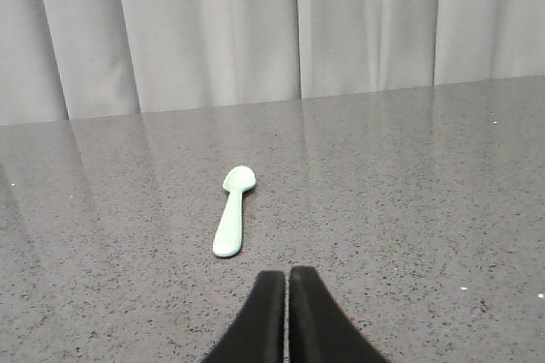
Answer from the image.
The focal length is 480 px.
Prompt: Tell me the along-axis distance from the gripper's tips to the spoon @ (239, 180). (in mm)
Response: Around 340 millimetres to go.

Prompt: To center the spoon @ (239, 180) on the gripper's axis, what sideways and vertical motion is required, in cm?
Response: It's 3.8 centimetres left and 10.3 centimetres down.

